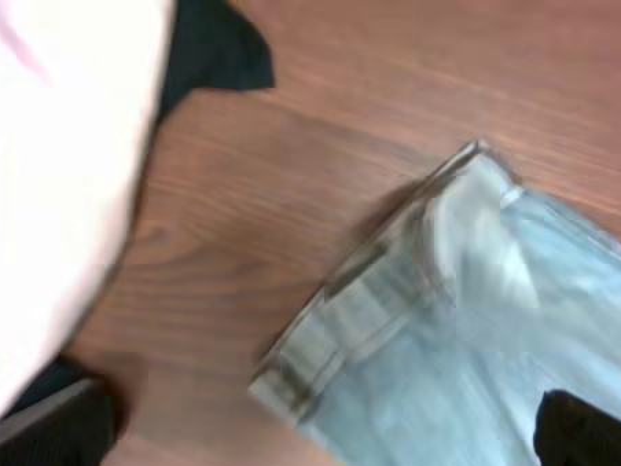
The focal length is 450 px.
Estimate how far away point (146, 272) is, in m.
0.266
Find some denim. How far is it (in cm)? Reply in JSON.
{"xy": [493, 307], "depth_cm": 26.3}
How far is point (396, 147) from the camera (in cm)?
26.1
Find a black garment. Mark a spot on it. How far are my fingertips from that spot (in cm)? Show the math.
Where the fingertips would meet: pixel (321, 407), depth ≈ 9.5 cm
Black garment: pixel (219, 54), depth ≈ 25.1 cm
Ahead = object depth - fingertip depth = 25.1 - 9.5 = 15.6 cm
Right of the fingertips ≈ -5.9 cm
Down from the fingertips ≈ -14.4 cm
Total distance = sqrt(ahead^2 + right^2 + down^2) = sqrt(15.6^2 + (-5.9)^2 + (-14.4)^2) = 22.0 cm
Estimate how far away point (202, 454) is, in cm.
27.0
